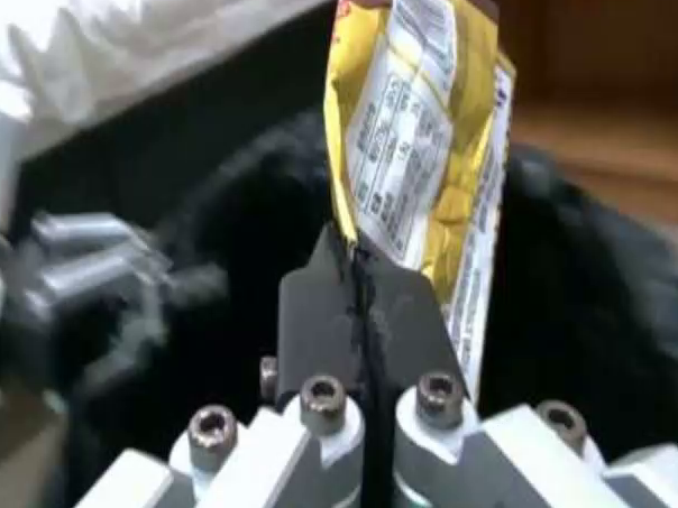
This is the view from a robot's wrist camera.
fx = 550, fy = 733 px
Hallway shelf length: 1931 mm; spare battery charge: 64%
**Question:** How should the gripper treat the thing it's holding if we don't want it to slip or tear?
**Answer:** Keep a firm, steady grip without twisting

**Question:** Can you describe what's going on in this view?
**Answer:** A gripper with dark fingertips and white, bolted linkages is pinching a yellow packet with white printed panels. It's held over something black that looks like a lined bin. There is blurry white material at the upper left, a metallic object at the left, and a brown wooden-looking surface at the upper right.

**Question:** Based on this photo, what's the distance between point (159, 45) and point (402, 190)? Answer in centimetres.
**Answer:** approximately 60.5 cm

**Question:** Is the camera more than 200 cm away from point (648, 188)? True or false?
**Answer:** false

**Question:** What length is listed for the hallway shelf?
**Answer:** The hallway shelf is listed as 1931 mm long.

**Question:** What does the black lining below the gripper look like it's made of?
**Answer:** Thin plastic, like a bag

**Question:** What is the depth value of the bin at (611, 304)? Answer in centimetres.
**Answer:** approximately 17.8 cm

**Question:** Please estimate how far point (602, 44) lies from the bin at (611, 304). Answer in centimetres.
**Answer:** approximately 110.0 cm

